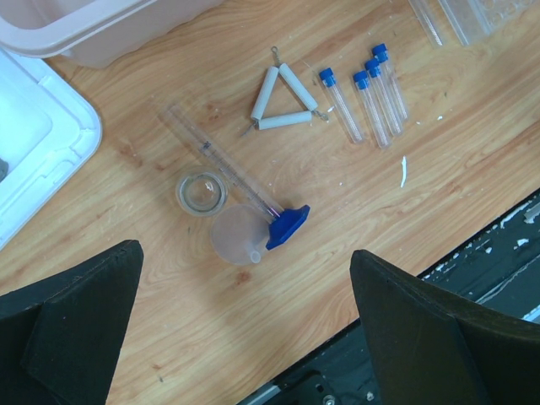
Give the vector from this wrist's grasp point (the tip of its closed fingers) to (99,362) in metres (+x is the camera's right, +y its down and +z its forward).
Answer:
(-0.041, 0.028, -0.043)

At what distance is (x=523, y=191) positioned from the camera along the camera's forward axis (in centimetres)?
44.1

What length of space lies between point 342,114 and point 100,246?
0.923ft

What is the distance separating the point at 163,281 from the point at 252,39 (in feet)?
0.853

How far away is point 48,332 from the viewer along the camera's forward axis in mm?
77

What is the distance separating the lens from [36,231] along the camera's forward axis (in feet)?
1.104

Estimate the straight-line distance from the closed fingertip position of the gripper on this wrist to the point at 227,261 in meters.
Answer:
0.235

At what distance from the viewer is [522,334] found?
68 mm

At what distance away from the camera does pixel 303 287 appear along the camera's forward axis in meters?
0.397

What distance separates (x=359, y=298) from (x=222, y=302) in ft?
0.869

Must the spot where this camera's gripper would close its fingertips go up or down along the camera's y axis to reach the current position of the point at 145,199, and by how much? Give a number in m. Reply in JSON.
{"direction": "up", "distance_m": 0.023}

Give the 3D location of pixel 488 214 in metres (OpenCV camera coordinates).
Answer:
(0.252, 0.014, 0.435)

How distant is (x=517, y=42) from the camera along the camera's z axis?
422 mm

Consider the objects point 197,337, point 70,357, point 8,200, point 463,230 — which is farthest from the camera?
point 463,230

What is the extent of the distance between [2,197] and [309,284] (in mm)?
317

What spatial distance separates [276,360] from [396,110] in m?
0.301

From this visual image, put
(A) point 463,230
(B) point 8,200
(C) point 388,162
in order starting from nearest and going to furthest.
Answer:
(B) point 8,200 → (C) point 388,162 → (A) point 463,230

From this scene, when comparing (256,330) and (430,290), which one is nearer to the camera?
(430,290)

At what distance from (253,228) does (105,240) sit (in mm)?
150

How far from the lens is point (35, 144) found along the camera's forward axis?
32.6 centimetres

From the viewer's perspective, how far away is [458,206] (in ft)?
1.397

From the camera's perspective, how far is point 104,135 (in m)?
0.342

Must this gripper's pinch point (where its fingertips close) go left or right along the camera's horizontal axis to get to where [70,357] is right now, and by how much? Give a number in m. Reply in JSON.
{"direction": "left", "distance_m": 0.040}

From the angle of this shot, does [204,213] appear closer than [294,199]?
Yes

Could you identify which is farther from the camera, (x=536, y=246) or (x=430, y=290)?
(x=536, y=246)

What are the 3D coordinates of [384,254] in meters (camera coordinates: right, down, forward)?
(0.126, 0.058, 0.413)

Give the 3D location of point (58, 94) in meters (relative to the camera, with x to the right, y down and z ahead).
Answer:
(-0.196, -0.100, 0.323)
